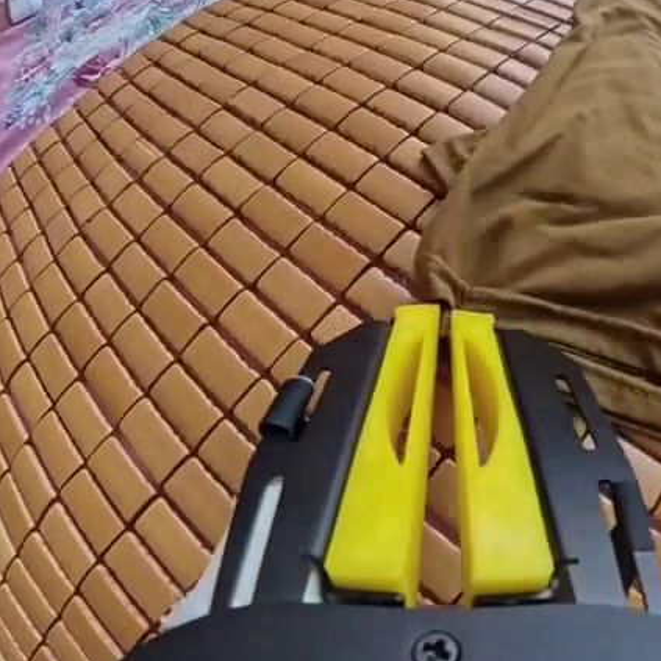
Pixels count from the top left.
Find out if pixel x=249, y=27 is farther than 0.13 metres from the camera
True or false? True
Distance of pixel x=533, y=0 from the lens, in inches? ~10.4 inches
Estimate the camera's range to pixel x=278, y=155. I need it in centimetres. ~24.6 centimetres
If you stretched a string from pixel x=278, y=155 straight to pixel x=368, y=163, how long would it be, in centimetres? ~5.4 centimetres
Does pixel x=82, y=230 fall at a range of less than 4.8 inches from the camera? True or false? False
